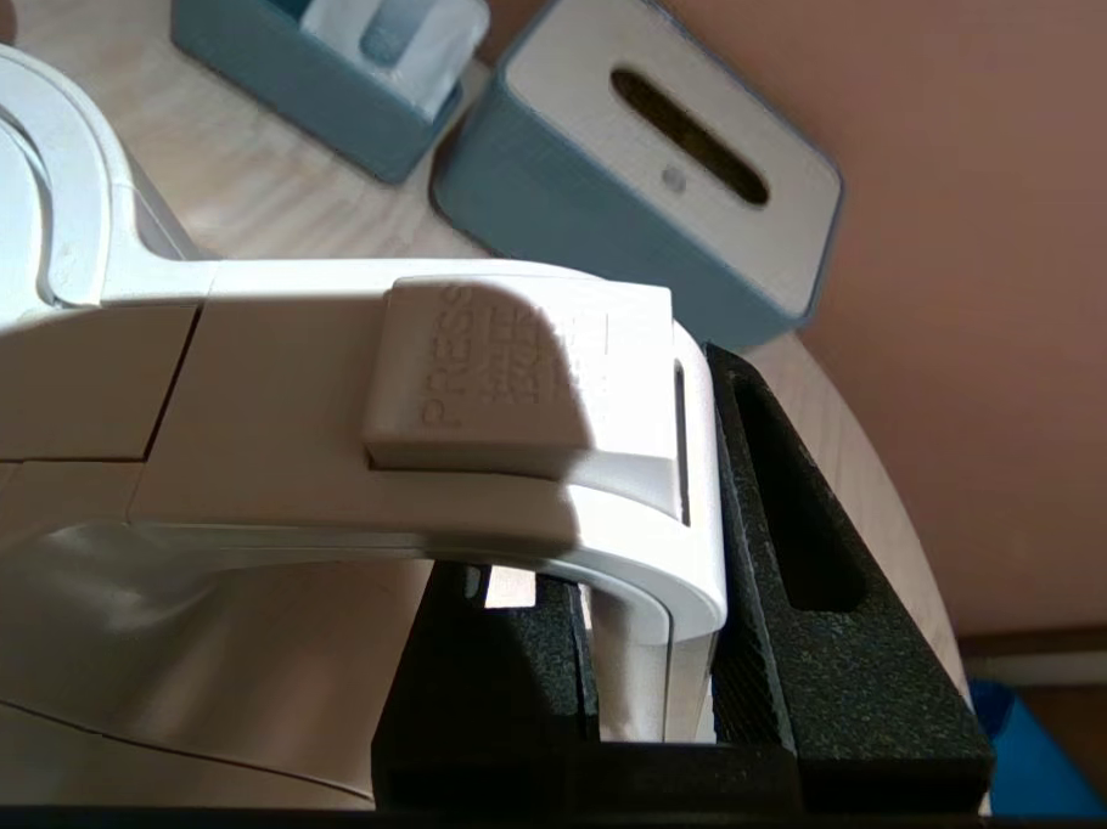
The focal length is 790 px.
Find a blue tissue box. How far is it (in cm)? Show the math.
Location: (625, 173)
Edge pixels: (495, 73), (820, 285)
Size in the image = sqrt((820 - 495)^2 + (285 - 73)^2) = 388 px
Actual size: about 17.2 cm
Distance from the camera = focal length * actual size / size in the image = 790 * 17.2 / 388 = 35.0 cm
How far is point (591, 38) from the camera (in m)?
0.347
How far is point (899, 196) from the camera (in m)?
0.424
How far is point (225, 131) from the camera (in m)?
0.348
